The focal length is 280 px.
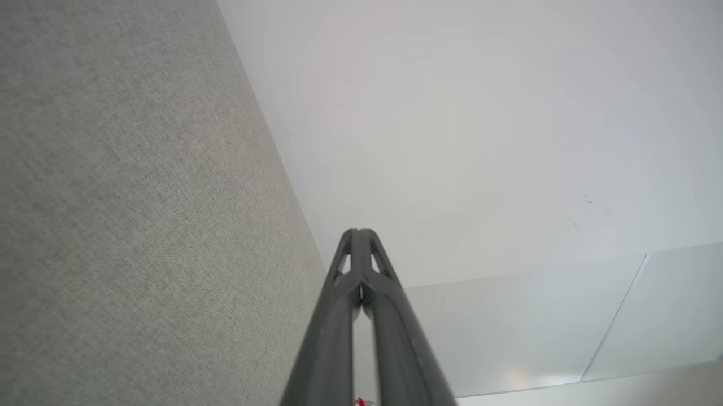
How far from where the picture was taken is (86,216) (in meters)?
0.132

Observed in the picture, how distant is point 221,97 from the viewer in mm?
258

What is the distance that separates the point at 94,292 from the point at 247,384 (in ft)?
0.473

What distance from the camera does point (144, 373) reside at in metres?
0.146

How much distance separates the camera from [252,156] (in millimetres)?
288

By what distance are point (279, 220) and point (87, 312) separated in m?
0.201

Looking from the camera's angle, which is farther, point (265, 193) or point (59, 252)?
point (265, 193)

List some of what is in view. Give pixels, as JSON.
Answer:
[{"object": "garment", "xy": [360, 401]}]

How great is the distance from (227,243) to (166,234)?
5.5 centimetres

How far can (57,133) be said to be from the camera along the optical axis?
4.93 inches

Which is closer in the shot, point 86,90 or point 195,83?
point 86,90

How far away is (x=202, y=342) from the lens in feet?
0.605

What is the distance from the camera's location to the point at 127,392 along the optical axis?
0.137 meters

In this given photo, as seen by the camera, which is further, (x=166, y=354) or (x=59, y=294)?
(x=166, y=354)

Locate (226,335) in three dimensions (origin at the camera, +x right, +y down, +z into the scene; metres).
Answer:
(-0.099, 0.107, 0.206)

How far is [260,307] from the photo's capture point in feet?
0.828

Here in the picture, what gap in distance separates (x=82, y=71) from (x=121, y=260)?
0.336 ft

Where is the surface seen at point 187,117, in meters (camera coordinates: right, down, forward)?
(-0.130, -0.057, 0.209)
